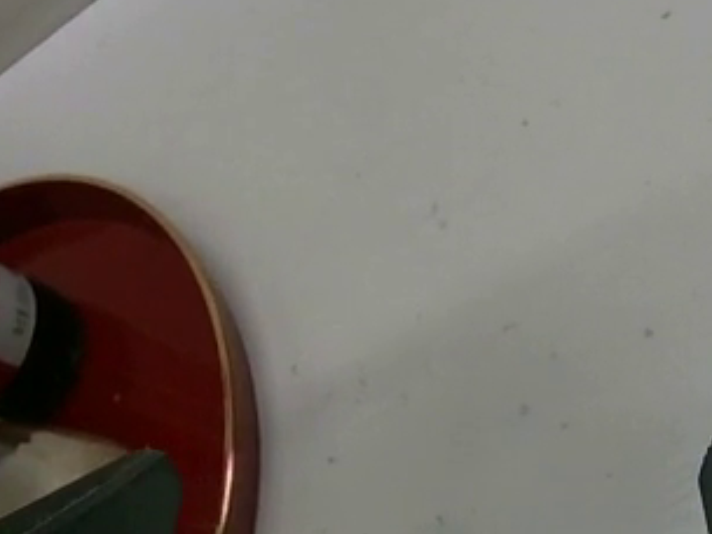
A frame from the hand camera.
**Question:** what is distance of the spot at pixel (x=319, y=129) to the camera
**Answer:** approx. 38.8 centimetres

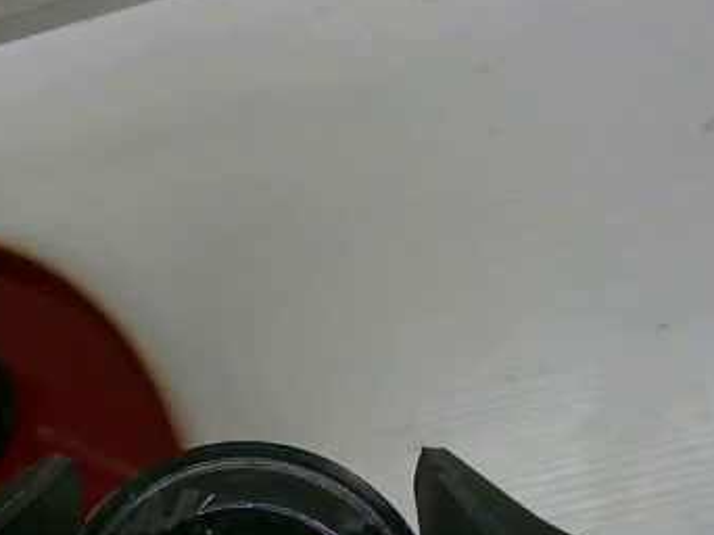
**Question:** what is distance of the spot at pixel (x=203, y=391) to the camera
**Answer:** approx. 34.0 centimetres

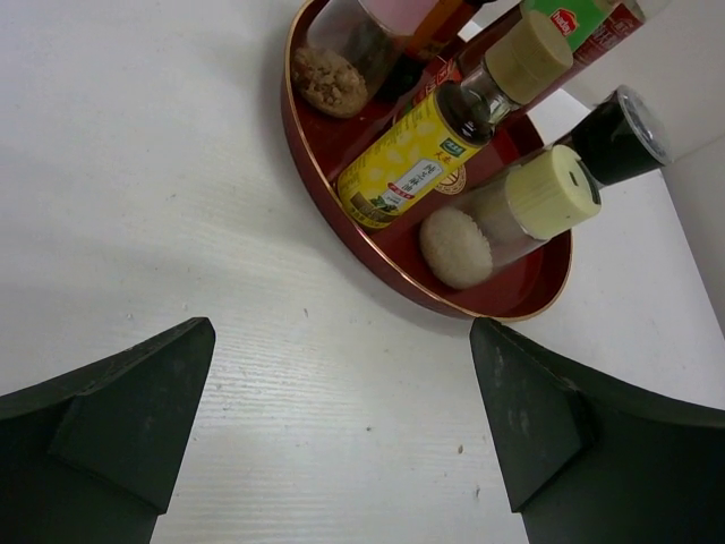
**Question:** what is distance of the spot at pixel (x=242, y=372) to the camera
**Answer:** approx. 21.5 centimetres

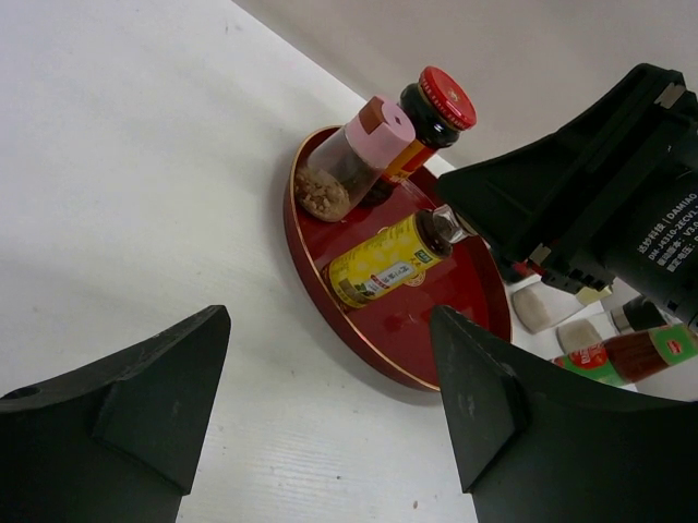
**Question:** what is distance of the spot at pixel (x=224, y=255) to the camera
**Answer:** approx. 30.5 centimetres

